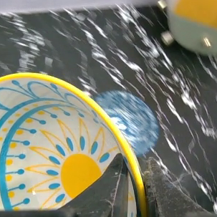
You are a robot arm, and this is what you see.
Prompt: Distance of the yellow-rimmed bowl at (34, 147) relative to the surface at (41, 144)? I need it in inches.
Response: around 0.2 in

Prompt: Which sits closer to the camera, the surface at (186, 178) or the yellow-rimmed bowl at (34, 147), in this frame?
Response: the yellow-rimmed bowl at (34, 147)

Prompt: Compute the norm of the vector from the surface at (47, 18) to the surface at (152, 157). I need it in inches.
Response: around 13.7 in

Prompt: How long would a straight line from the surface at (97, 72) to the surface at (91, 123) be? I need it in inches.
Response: around 16.2 in

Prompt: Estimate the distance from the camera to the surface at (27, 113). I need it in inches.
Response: around 6.5 in

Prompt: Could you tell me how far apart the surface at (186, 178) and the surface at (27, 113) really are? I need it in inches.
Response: around 15.7 in

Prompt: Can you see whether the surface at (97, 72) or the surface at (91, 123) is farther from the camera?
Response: the surface at (97, 72)

